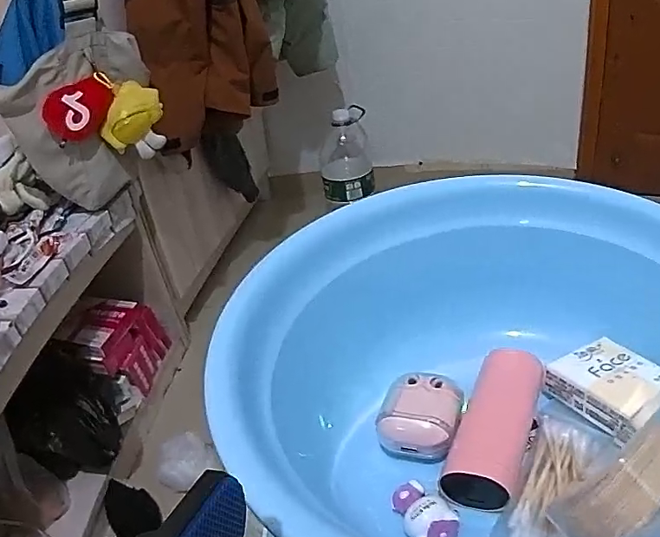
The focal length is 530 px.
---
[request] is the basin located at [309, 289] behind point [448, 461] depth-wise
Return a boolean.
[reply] True
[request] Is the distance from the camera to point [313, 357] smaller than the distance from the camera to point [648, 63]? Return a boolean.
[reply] True
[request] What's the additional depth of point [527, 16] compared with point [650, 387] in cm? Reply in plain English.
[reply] Point [527, 16] sits 110.0 centimeters further back.
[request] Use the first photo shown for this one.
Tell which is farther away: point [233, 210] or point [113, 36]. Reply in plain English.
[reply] My answer is point [233, 210].
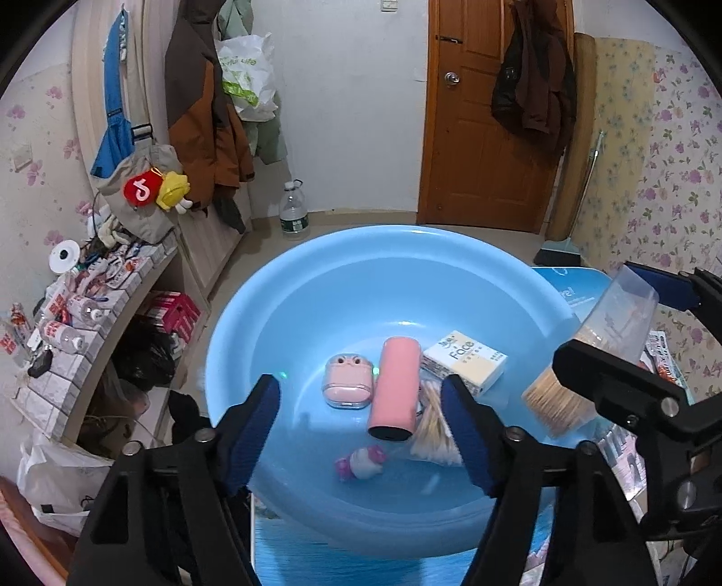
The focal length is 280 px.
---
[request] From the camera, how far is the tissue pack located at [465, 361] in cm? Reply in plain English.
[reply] 21.8 centimeters from the camera.
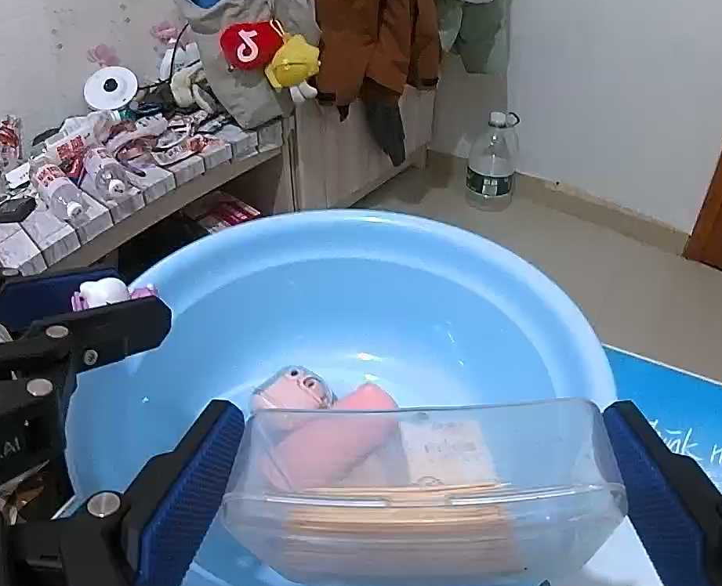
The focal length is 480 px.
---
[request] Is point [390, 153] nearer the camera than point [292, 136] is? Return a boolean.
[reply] False
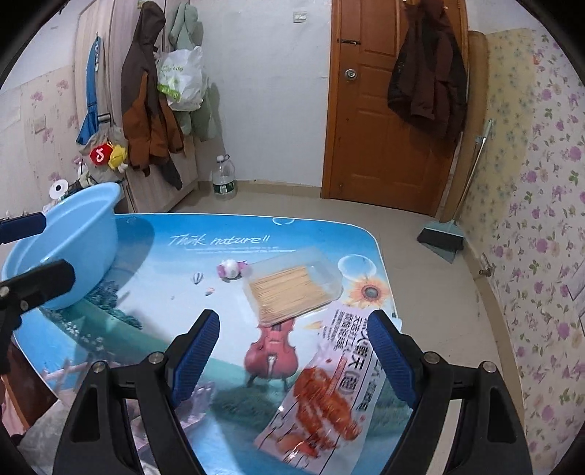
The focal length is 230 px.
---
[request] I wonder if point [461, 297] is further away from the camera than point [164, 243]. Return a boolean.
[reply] True
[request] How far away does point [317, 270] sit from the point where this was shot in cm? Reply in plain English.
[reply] 26.7 centimeters from the camera.
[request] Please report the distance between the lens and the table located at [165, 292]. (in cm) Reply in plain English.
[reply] I'd estimate 22.9 centimeters.
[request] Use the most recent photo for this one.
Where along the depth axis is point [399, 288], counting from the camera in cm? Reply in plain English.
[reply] Roughly 96.4 centimeters.
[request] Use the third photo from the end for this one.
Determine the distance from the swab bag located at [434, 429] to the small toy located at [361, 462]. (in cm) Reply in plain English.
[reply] Close to 5.6 centimeters.
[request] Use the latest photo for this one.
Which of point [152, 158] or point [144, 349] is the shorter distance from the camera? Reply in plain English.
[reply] Point [144, 349] is nearer.
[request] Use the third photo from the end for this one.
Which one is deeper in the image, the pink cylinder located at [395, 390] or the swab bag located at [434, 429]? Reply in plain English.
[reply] The pink cylinder.
